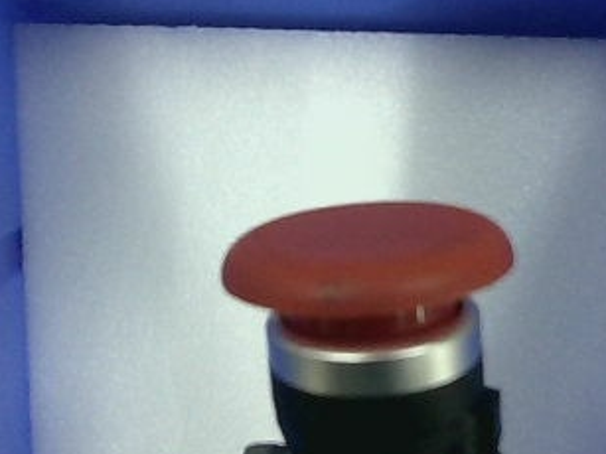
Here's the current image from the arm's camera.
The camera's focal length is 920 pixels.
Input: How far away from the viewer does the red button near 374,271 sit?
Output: 12.6 cm
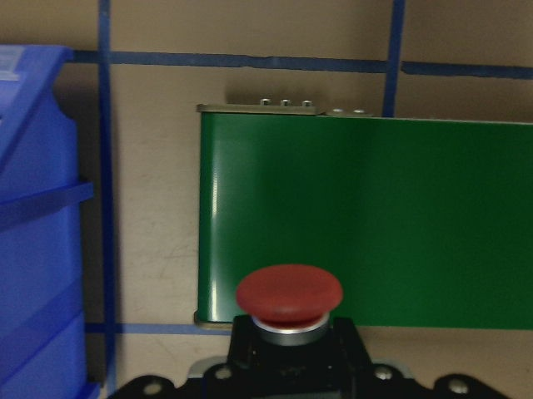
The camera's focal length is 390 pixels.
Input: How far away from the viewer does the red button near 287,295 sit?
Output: 14.2 cm
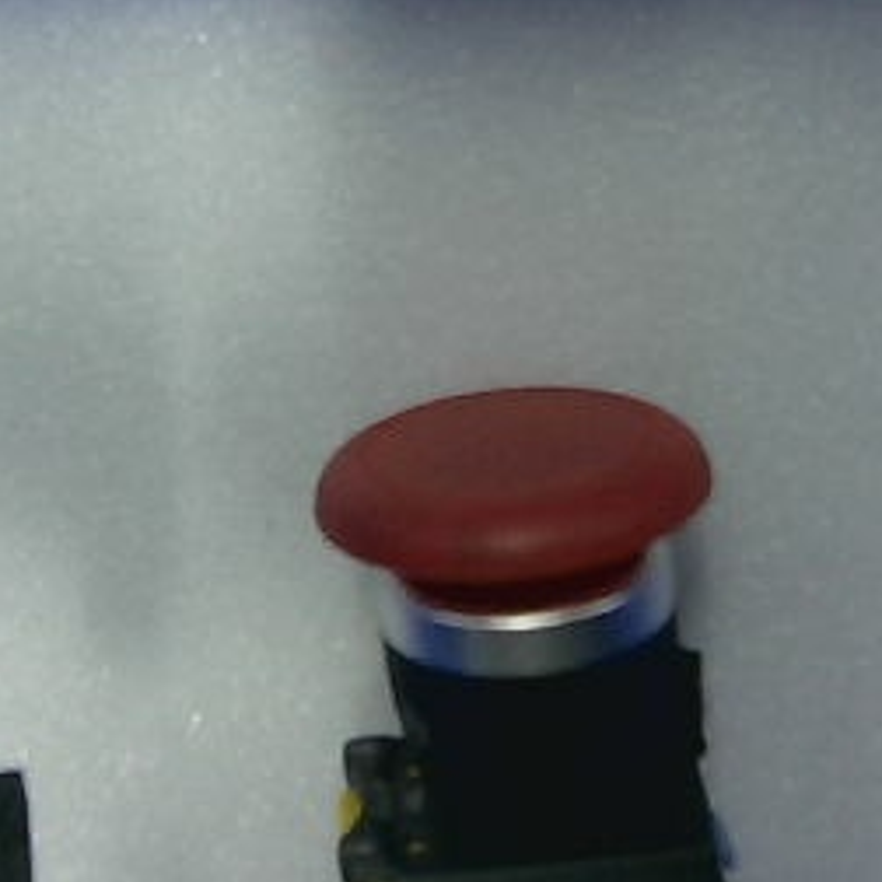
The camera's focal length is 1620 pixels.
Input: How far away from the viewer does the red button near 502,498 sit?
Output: 14.8 cm
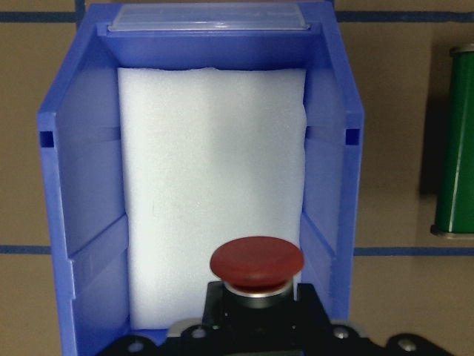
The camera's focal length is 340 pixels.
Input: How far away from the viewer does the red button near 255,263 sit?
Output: 13.8 cm
